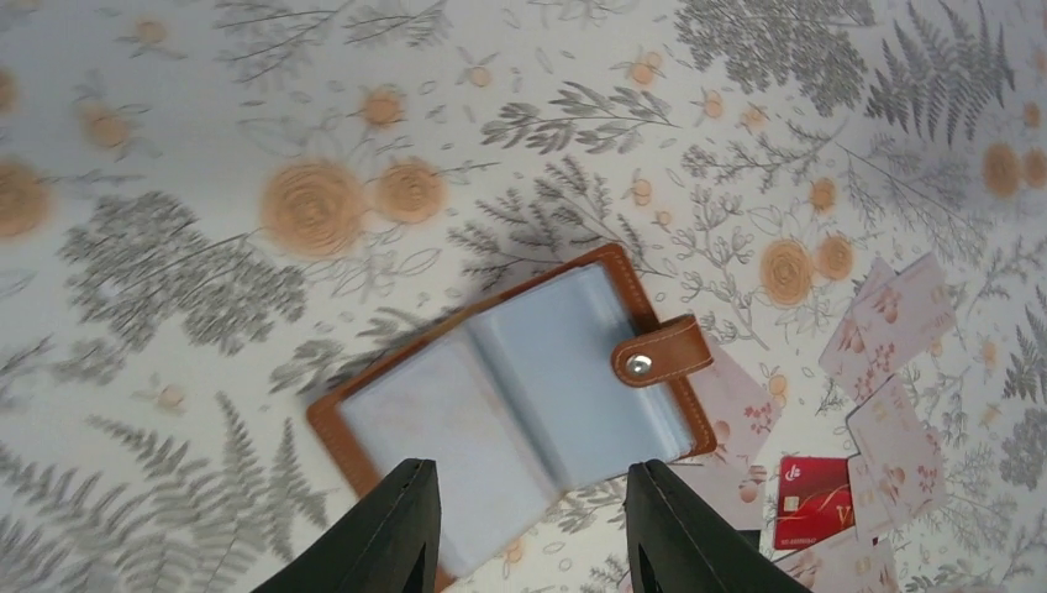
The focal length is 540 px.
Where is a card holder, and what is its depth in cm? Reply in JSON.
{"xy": [648, 352], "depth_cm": 21.4}
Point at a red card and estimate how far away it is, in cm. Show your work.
Pixel: (816, 509)
Endpoints: (814, 457), (814, 542)
Span in the image = 542 − 457 = 85 px
Real span ≈ 5.1 cm
Depth = focal length × real span ÷ span in the image = 540 × 5.1 ÷ 85 = 32.4 cm
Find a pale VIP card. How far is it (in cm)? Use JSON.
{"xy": [903, 315], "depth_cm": 34.5}
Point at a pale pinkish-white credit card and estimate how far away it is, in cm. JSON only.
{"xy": [743, 413], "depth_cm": 29.8}
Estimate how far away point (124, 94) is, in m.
0.20
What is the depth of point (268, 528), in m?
0.22
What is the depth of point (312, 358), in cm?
22.4
